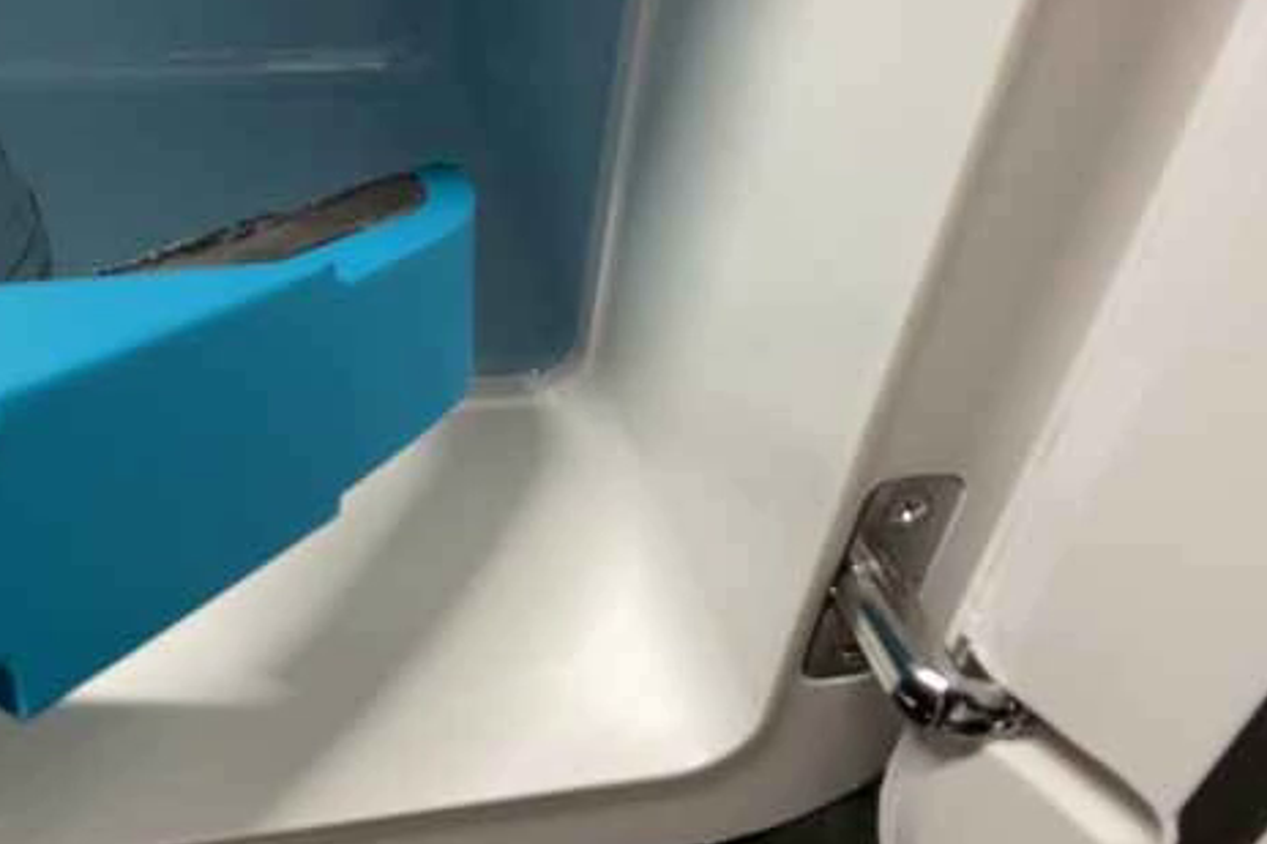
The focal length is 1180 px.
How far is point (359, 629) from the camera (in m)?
0.174
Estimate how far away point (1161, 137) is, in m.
0.100
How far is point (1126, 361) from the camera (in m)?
0.107
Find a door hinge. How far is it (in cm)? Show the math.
Position in the image: (872, 632)
Opposite edges: (862, 505), (928, 731)
Apparent size = √((928 - 862)² + (731 - 505)²) = 235 px
True size ≈ 2.5 cm
Depth = focal length · true size / apparent size = 1180 · 2.5 / 235 = 12.6 cm
